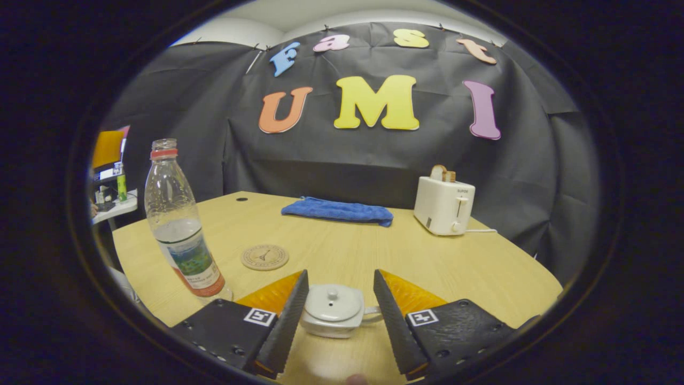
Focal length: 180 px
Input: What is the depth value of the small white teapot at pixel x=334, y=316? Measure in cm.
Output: I'd estimate 10.2 cm.
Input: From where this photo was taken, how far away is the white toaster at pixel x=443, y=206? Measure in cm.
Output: The depth is 39.4 cm.
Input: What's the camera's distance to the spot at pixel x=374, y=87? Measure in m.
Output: I'd estimate 0.599 m.
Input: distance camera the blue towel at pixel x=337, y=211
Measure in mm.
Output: I'd estimate 526 mm.
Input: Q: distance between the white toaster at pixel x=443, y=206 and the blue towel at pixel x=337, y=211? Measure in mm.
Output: The distance is about 311 mm.
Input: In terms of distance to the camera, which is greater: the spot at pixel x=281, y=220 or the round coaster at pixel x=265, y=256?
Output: I think the spot at pixel x=281, y=220.
